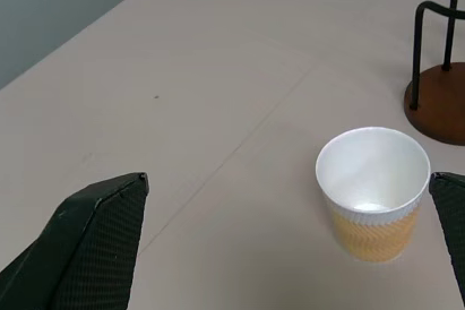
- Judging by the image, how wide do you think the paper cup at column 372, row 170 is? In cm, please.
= 6.7
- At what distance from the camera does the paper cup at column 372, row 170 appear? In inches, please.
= 12.8
